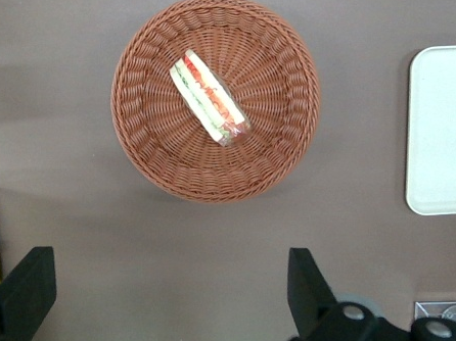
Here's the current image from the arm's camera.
Who's closer to the camera, the sandwich seen at (208, 98) or the basket seen at (150, 152)? -> The sandwich
Please work out how wide the basket seen at (150, 152) is. -> 29.5 cm
open gripper how much for the sandwich seen at (208, 98)? -> 5.3 cm
What's the length of the vector from the sandwich seen at (208, 98) to the basket seen at (150, 152)? -> 14.0 cm
